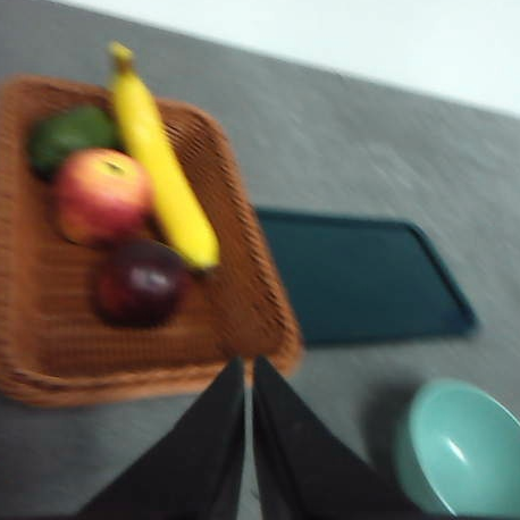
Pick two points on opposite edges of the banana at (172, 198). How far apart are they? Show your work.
Physical size ≈ 18.0 cm
Edge pixels: (113, 67), (205, 269)
Size in pixels = √((205 − 113)² + (269 − 67)²) = 222 px
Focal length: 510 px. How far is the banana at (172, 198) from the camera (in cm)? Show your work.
Distance from the camera = focal length × physical size / size in pixels = 510 × 18.0 / 222 = 41.4 cm
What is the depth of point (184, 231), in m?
0.400
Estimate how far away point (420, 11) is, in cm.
83.2
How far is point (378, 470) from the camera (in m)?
0.392
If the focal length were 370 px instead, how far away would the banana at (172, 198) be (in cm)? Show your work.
Distance from the camera = focal length × physical size / size in pixels = 370 × 18.0 / 222 = 30.0 cm
